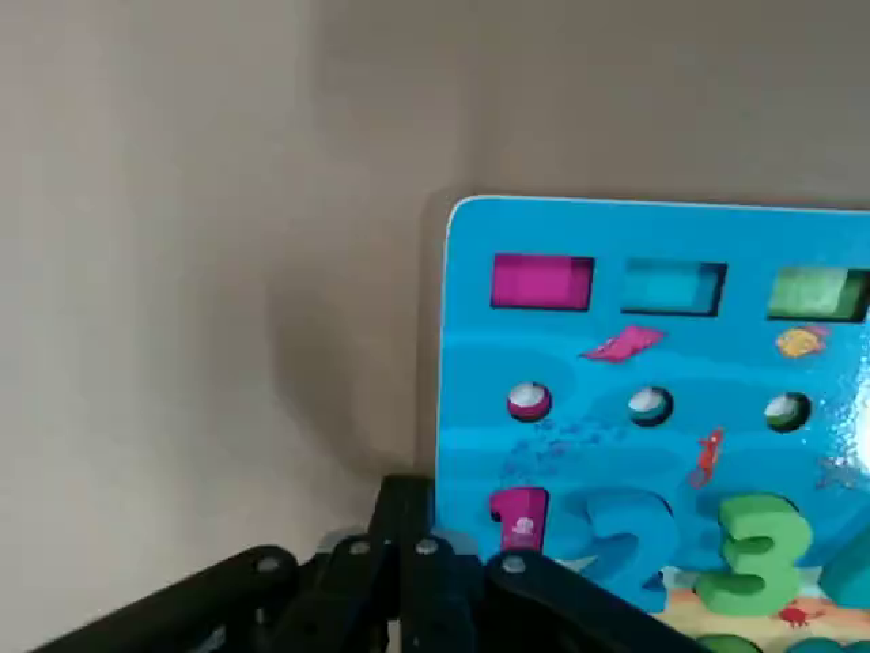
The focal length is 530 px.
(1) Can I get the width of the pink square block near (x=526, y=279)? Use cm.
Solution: Approx. 1.3 cm
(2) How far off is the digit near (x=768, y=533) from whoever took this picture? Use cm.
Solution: Approx. 14.1 cm
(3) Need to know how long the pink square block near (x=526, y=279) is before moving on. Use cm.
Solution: Approx. 2.4 cm
